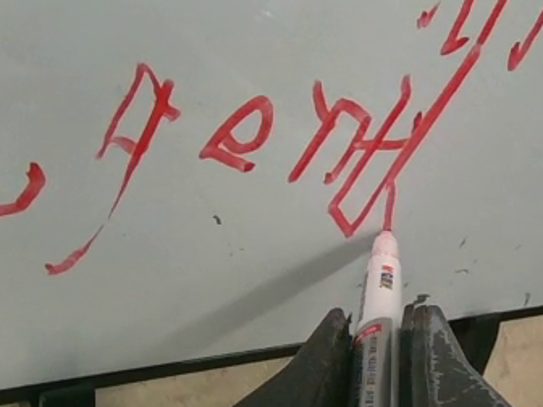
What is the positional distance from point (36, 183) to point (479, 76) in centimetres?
11.5

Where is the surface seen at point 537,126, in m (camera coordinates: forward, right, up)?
(0.210, 0.084, 0.025)

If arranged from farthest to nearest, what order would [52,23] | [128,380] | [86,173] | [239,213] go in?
1. [128,380]
2. [239,213]
3. [86,173]
4. [52,23]

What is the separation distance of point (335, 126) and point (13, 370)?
10.6 cm

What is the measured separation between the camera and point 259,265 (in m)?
0.207

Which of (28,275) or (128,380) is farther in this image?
(128,380)

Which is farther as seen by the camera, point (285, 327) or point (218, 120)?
point (285, 327)

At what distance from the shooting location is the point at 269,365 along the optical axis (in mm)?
256

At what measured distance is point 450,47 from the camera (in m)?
0.179

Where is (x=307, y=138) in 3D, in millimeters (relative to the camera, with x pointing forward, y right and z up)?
(183, 10, 17)

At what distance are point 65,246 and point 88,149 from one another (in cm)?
2.8

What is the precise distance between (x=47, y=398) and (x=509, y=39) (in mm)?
160

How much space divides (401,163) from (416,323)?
8.5cm

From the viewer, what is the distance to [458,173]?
8.29 inches

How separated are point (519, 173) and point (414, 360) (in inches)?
5.28

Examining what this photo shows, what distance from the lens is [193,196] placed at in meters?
0.183

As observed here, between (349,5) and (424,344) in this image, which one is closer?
(424,344)

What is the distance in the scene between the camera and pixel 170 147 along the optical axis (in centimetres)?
17.2

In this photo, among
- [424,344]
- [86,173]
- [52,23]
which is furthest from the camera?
[86,173]

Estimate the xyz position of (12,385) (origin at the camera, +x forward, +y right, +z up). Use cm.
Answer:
(20.4, -6.7, -4.9)

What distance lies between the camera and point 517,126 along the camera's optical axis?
0.679 feet

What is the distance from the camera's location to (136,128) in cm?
16.6

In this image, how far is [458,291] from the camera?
0.819 ft
